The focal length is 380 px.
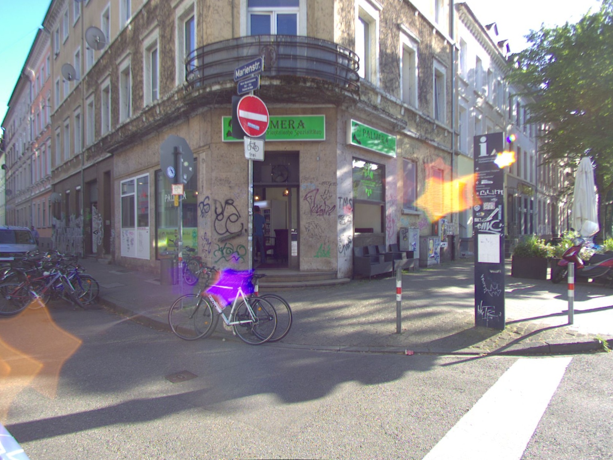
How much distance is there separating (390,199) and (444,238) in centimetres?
407

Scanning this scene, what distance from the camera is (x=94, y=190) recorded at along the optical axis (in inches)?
712

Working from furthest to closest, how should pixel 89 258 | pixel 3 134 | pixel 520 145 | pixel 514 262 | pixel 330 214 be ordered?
pixel 3 134 > pixel 520 145 > pixel 89 258 > pixel 514 262 > pixel 330 214

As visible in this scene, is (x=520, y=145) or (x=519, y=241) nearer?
(x=519, y=241)

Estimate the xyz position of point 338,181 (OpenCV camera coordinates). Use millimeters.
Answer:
(773, -1160, 9402)

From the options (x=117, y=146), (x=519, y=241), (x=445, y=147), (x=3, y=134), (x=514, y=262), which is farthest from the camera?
(x=3, y=134)

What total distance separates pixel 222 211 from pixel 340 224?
2.92 metres

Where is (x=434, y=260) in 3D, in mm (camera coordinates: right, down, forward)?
(4402, 1017, 13415)

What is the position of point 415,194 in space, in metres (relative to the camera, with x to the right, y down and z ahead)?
(3.78, -1.20, 13.46)

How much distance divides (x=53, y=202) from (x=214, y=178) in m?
17.5

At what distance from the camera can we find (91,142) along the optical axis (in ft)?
59.5

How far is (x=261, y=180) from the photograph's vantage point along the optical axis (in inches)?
385

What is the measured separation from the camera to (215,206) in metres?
9.26

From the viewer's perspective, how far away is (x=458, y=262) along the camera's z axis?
51.4ft

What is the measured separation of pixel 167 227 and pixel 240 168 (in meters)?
4.05

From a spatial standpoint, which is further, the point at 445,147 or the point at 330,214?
the point at 445,147

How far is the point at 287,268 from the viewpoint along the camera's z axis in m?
10.00

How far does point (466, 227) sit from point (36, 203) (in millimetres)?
30986

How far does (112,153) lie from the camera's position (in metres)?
14.5

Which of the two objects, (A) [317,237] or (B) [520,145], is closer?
(A) [317,237]

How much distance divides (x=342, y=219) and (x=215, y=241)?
10.4 ft

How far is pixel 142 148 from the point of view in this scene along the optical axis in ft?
41.0

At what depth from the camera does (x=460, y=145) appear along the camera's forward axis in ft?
58.1
